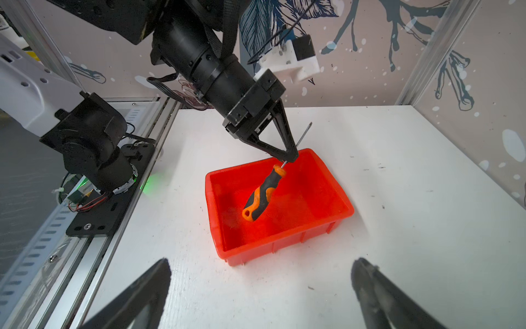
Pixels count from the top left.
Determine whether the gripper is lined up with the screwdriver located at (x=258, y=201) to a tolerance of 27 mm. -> Nope
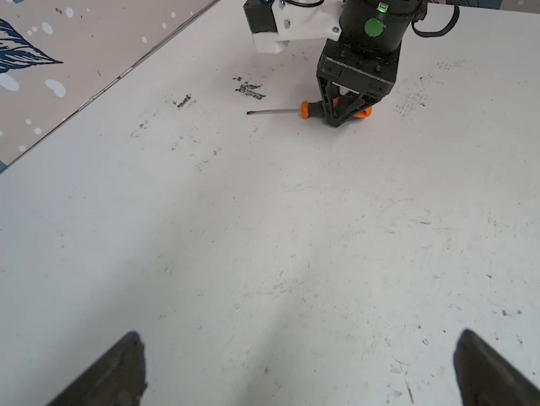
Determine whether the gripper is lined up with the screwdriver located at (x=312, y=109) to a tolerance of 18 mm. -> Nope
